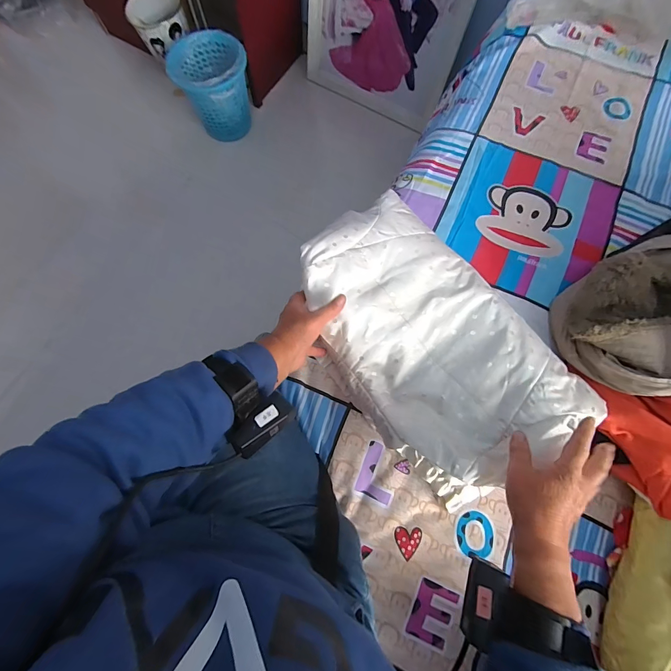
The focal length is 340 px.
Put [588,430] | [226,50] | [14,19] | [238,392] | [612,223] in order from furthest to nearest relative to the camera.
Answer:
1. [14,19]
2. [226,50]
3. [612,223]
4. [588,430]
5. [238,392]

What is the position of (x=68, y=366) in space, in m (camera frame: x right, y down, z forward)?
(-1.191, 0.139, 1.519)

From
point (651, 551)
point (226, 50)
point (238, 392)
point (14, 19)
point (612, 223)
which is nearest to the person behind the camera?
point (238, 392)

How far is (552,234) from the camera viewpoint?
24.67 inches

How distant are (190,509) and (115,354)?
60.25 inches

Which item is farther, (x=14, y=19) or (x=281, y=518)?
(x=14, y=19)

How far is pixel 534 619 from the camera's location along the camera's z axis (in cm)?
30.5

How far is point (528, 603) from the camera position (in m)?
0.31

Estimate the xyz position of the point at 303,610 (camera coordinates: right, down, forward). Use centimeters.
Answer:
(-2.2, 18.2, 22.6)

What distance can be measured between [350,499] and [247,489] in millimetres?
167

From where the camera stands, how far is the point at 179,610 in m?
0.21

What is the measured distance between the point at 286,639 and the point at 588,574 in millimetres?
523

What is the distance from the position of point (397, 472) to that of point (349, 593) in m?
0.18

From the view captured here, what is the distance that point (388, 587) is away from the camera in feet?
1.60

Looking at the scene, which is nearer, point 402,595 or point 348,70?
point 402,595

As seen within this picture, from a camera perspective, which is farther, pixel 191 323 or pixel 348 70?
pixel 191 323

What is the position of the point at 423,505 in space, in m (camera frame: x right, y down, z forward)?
(0.134, 0.258, 0.515)

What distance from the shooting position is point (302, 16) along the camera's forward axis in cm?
133.1

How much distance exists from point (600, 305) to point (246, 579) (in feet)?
1.95

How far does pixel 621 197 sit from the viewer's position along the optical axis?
65.6cm

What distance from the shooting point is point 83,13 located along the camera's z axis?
166.5cm

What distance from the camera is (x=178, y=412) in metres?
0.31

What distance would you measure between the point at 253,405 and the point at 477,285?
377 mm
